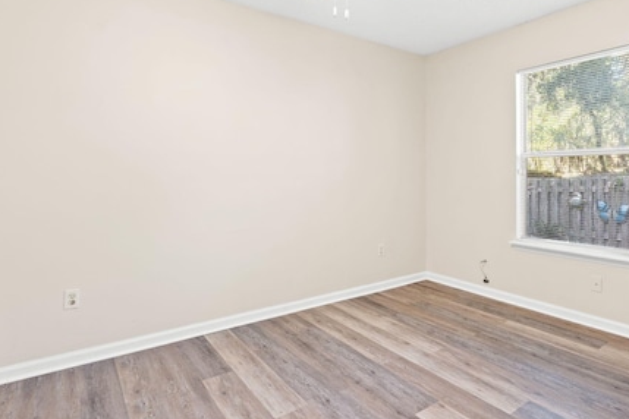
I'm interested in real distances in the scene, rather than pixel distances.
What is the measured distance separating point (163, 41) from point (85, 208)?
1207 mm

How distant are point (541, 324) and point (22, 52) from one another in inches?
151

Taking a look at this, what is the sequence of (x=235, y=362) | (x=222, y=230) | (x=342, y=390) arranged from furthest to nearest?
(x=222, y=230) > (x=235, y=362) > (x=342, y=390)

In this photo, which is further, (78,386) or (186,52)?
(186,52)

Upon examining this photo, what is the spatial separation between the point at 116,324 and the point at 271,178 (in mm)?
1420

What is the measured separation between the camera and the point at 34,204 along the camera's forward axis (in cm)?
251

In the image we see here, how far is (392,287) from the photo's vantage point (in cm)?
396

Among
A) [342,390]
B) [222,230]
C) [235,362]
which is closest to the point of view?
[342,390]

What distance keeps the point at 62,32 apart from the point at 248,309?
2221mm

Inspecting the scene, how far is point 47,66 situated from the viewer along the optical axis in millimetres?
2458

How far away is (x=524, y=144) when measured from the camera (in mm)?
3228

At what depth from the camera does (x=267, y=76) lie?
317 centimetres

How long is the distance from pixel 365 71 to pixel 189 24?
1.63 meters

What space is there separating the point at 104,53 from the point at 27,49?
37 centimetres

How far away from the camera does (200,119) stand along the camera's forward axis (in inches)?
115

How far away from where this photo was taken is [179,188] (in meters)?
2.90

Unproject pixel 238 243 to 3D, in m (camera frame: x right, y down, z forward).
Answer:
(-0.56, 0.25, 3.15)

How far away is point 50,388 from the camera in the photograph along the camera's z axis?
2.40 m

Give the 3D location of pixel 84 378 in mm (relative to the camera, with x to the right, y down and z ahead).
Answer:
(-1256, 928, 2491)

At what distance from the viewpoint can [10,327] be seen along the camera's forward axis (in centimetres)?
251

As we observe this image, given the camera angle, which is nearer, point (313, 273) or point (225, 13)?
point (225, 13)

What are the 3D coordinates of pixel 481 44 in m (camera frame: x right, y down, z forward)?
(1.60, -1.57, 3.42)
